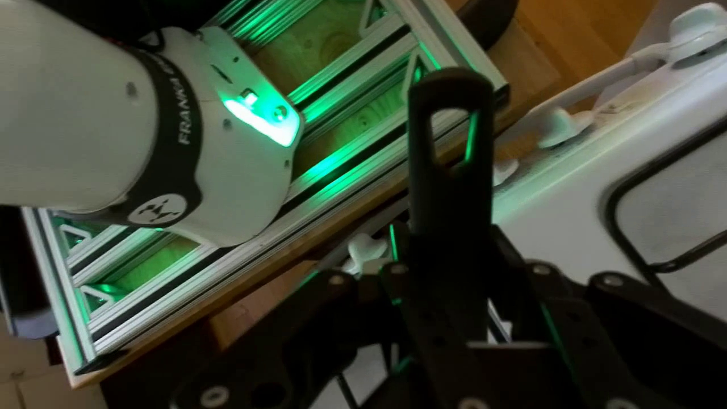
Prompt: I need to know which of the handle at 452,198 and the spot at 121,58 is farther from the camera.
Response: The spot at 121,58.

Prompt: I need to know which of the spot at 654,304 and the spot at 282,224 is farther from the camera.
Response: The spot at 282,224.

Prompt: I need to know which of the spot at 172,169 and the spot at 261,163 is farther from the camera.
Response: The spot at 261,163.

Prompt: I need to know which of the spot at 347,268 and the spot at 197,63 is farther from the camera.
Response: The spot at 347,268.

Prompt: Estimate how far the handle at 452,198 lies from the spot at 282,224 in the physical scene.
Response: 25.4 cm.

